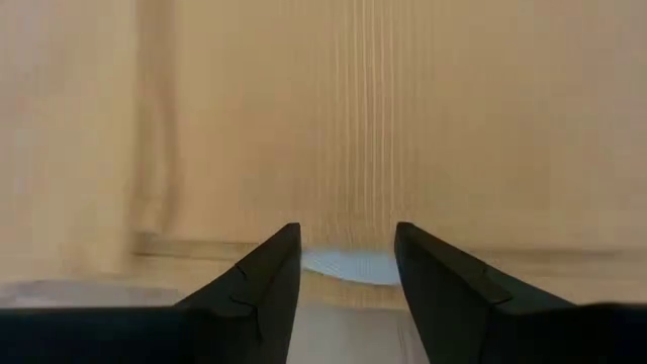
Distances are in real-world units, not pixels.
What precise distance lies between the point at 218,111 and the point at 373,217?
0.276ft

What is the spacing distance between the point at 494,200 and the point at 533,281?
0.035m

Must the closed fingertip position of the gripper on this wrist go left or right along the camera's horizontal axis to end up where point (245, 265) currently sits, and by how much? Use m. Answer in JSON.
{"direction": "left", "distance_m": 0.028}

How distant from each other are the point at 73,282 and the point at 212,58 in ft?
0.409

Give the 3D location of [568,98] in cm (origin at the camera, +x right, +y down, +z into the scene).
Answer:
(9.7, -3.3, 12.8)

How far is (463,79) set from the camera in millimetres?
135

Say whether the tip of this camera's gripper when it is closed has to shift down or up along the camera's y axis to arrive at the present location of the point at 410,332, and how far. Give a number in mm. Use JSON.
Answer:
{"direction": "down", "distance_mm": 42}

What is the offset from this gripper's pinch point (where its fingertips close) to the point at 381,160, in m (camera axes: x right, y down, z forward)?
(0.014, -0.028, 0.029)

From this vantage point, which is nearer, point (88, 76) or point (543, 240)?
point (543, 240)

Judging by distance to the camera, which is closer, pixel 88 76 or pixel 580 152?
pixel 580 152

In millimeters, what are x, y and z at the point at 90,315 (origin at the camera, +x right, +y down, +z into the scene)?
(-24, 14, 34)

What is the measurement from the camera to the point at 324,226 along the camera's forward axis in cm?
14.1

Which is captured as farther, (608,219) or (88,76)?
(88,76)

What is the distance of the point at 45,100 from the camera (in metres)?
0.165

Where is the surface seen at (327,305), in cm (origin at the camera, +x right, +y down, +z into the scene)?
(0.2, 5.1, 13.7)

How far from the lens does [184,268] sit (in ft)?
0.486

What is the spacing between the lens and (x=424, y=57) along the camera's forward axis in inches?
5.42

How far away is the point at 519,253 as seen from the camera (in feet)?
0.423

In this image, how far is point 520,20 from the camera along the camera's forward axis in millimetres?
133

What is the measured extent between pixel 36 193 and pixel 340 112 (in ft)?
0.509

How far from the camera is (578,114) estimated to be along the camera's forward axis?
12.7 cm

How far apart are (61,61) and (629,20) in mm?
254

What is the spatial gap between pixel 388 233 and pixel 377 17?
93 millimetres

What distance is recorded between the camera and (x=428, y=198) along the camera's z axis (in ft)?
0.445

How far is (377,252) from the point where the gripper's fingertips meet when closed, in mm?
32
